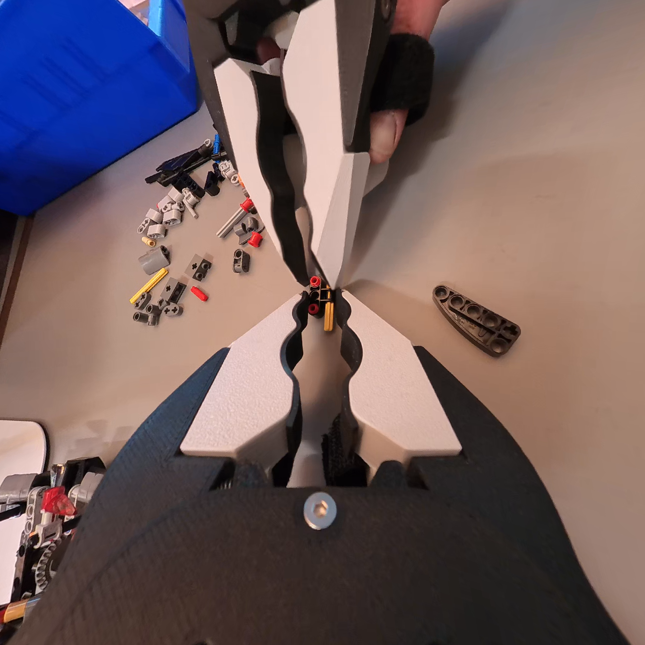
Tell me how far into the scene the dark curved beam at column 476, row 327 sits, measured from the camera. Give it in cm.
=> 12.2 cm.
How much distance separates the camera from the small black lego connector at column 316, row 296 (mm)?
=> 156 mm.
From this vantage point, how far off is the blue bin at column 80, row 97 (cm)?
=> 21.4 cm.
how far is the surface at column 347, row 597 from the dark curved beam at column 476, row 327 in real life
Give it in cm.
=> 11.2 cm.
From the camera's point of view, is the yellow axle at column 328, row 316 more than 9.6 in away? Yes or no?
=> No.
